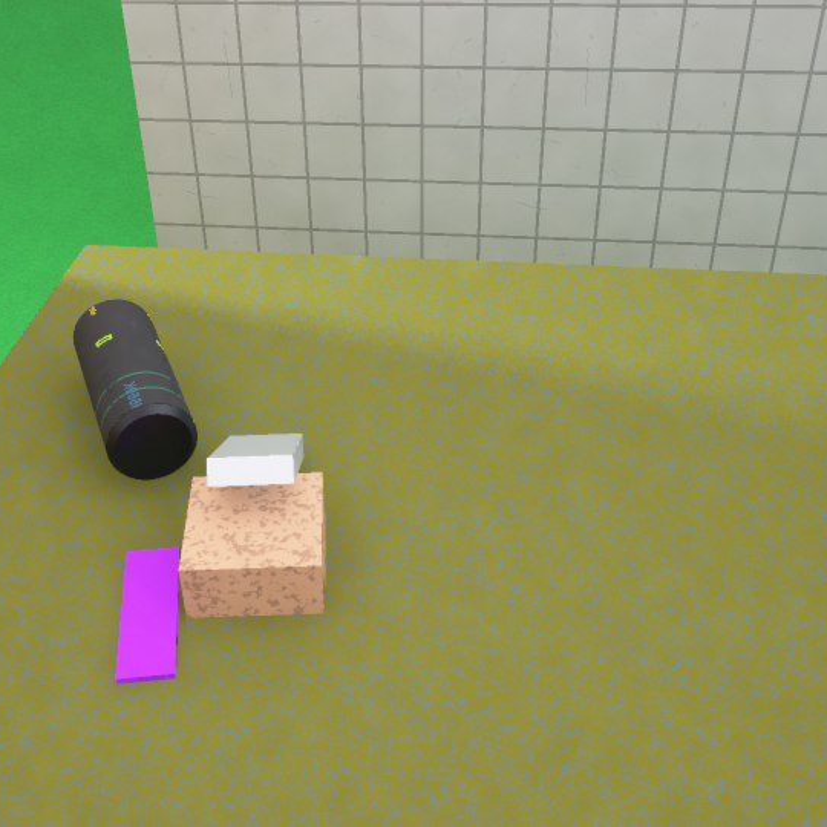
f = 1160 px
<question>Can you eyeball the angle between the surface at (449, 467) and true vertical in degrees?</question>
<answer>90</answer>
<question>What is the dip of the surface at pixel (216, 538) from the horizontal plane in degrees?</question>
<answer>0</answer>
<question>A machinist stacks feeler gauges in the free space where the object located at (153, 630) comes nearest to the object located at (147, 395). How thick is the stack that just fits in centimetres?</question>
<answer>6</answer>
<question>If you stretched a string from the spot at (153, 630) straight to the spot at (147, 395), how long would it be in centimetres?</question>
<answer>14</answer>
